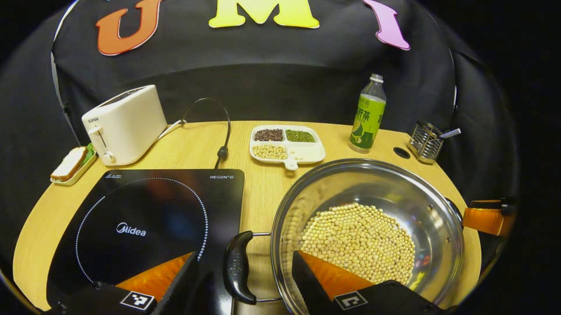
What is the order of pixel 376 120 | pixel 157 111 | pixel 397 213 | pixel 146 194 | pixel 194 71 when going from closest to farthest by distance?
pixel 146 194, pixel 397 213, pixel 376 120, pixel 157 111, pixel 194 71

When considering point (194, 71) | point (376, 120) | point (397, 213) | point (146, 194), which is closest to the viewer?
point (146, 194)

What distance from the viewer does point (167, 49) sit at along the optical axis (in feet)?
1.32

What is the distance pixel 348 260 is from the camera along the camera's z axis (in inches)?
7.11

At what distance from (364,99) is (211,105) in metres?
0.44

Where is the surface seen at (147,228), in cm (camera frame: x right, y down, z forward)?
(-14.7, 8.8, 15.4)

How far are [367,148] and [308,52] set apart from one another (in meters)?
0.37

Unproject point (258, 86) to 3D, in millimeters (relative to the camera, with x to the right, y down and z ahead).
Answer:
(-60, -250, 532)

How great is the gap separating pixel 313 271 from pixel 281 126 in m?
0.39

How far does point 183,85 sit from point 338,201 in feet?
1.82

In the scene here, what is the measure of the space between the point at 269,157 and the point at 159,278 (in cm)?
29.0

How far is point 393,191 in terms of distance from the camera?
0.24 meters

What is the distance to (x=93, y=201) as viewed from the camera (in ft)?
0.54

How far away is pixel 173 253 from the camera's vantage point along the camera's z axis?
0.448ft

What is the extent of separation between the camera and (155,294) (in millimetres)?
56

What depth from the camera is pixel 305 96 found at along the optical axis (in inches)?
22.52

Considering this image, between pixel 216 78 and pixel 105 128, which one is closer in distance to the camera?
pixel 105 128

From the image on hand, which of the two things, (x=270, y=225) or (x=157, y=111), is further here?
(x=157, y=111)

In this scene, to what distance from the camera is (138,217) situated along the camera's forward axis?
16.4 cm

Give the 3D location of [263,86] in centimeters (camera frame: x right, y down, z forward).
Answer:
(-4.5, -24.8, 53.6)

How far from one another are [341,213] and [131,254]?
26.9cm

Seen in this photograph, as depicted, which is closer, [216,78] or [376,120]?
[376,120]

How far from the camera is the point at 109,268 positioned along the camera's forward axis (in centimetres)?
9.3
